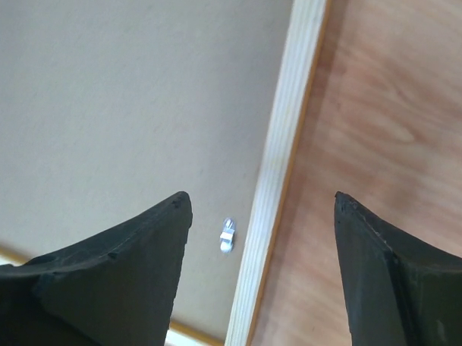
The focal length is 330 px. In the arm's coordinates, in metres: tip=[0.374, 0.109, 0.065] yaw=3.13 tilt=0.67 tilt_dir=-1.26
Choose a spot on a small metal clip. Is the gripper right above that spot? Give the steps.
Small metal clip: pixel (228, 224)
Spot straight below the gripper: (280, 174)
Offset right in the picture ≈ -0.036 m
Offset up in the picture ≈ -0.037 m
Picture right, in the arm's axes = (cos(yaw), sin(yaw)) = (cos(3.13), sin(3.13)) = (-1.000, 0.012)
Picture up, in the arm's axes = (-sin(yaw), cos(yaw)) = (-0.012, -1.000)
Move = offset right · picture right + offset up · picture up = -0.036 · (-1.000, 0.012) + (-0.037) · (-0.012, -1.000) = (0.036, 0.037) m
New position = tip + move = (0.374, 0.109) + (0.036, 0.037) = (0.410, 0.146) m
Distance to move = √(0.036² + 0.037²) = 0.052 m
Lined up (within 0.02 m)? 0.052 ≥ 0.02, so no
